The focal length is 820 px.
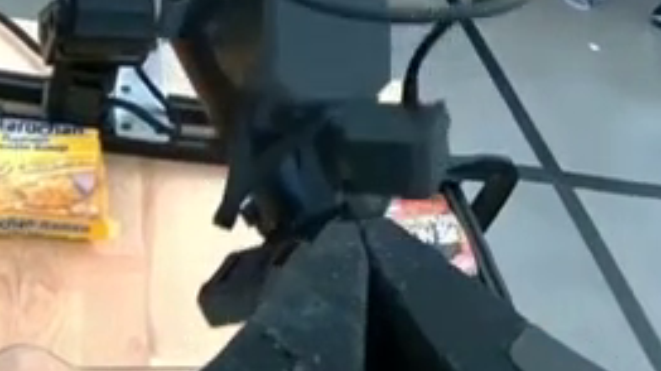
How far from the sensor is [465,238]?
2.513ft

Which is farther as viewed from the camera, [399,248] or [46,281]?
[46,281]

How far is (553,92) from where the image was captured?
9.707ft

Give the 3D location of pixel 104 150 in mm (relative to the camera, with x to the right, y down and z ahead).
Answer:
(-203, -32, 720)

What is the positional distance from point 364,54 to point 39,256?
1.240ft

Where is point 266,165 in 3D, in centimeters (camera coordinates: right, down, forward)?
(-3.2, -1.1, 40.1)

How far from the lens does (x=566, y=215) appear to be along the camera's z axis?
2436mm

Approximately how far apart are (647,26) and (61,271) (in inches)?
138.46

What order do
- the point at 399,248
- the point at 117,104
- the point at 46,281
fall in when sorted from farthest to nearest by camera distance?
the point at 117,104 → the point at 46,281 → the point at 399,248

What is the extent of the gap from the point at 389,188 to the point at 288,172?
50 mm

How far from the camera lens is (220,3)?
1.223ft

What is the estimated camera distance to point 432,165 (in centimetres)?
40.5

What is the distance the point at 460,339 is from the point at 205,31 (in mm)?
335

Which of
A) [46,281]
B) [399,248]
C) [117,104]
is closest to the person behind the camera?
[399,248]

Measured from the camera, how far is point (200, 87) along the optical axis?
1.365 feet

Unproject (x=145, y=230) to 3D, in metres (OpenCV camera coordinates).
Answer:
(-0.155, 0.037, 0.676)

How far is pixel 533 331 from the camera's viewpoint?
7.6 centimetres

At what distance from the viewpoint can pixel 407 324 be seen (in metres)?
0.08

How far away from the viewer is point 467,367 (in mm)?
69

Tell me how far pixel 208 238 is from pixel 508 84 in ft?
7.65

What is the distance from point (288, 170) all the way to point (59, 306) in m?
0.28

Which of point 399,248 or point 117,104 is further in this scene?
point 117,104
